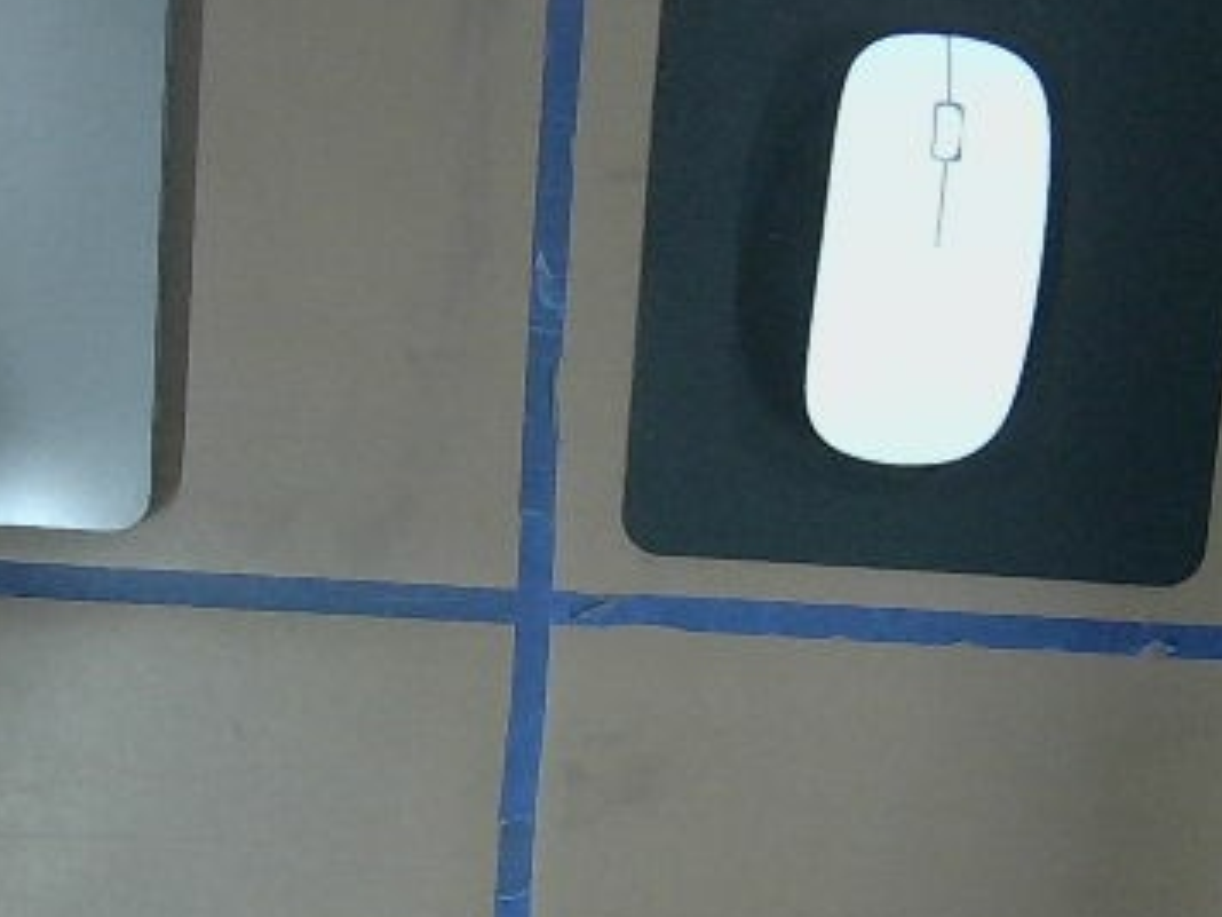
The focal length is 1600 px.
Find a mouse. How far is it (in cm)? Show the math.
Pixel: (938, 166)
Endpoints: (903, 466), (958, 37)
Span in the image = √((958 − 903)² + (466 − 37)²) = 433 px
Real span ≈ 11.2 cm
Distance = focal length × real span / span in the image = 1600 × 11.2 / 433 = 41.4 cm
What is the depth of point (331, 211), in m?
0.434
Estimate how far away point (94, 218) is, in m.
0.426
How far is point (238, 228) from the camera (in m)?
0.434
